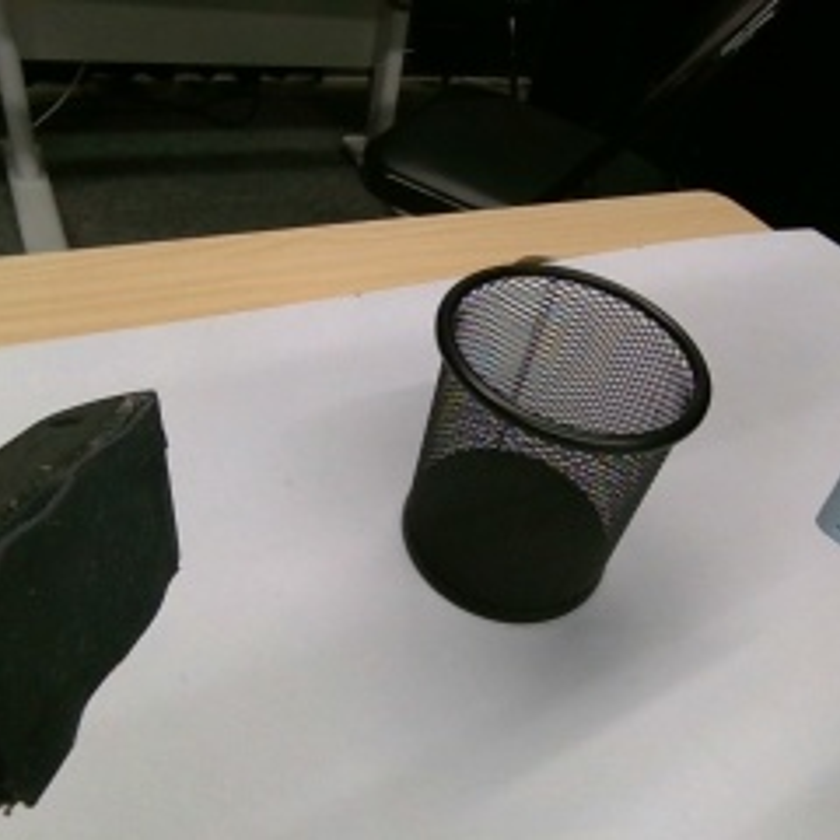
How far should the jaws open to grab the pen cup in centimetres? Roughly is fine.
7

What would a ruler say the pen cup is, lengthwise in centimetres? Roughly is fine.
13

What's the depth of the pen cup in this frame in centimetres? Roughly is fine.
29

